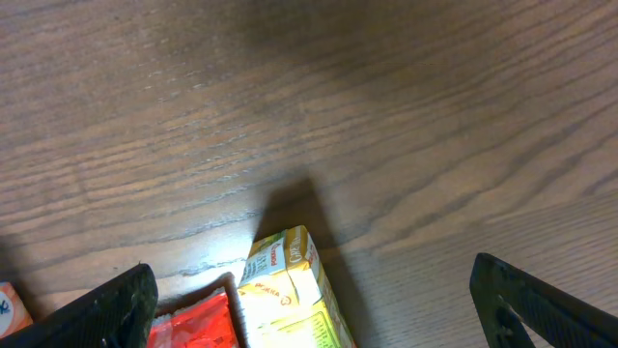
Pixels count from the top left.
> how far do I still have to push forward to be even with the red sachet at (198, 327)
6.1 cm
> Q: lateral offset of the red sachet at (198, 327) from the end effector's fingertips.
left 6.6 cm
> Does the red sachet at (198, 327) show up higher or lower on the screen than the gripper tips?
lower
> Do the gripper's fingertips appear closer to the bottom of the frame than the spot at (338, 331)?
no
